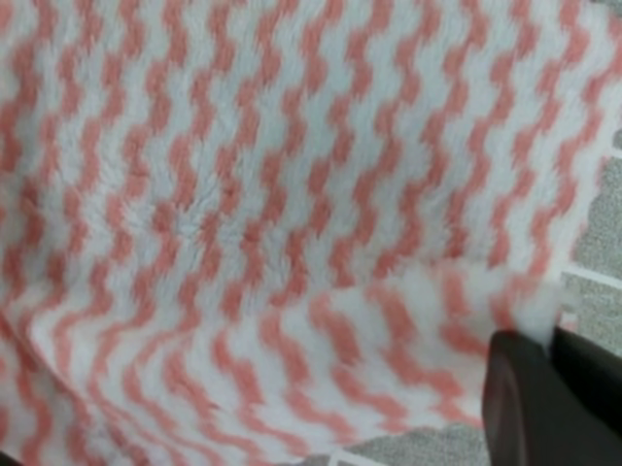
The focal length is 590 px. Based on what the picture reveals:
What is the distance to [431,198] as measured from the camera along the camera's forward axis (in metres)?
0.17

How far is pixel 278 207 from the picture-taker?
6.81 inches

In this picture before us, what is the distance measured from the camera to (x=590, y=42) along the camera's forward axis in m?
0.18

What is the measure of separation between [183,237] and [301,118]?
0.05 meters

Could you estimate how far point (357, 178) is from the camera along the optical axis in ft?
0.58

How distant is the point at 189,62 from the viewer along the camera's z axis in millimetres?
190

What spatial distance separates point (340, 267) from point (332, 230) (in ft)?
0.04

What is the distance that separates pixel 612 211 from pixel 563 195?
0.070 feet

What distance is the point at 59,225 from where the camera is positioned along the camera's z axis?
17.6 cm

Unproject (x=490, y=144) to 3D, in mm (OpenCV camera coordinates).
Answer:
(56, -31, 176)

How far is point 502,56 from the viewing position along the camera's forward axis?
7.20 inches

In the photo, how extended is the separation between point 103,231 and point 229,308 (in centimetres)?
4.4

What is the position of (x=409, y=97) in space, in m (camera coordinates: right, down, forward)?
(0.034, -0.048, 0.185)

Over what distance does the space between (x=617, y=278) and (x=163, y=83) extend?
156 mm

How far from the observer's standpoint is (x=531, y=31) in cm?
18.2

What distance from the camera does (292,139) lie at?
186 millimetres

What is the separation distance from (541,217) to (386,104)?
0.06 m

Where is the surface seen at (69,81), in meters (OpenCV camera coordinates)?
(-0.074, -0.054, 0.192)
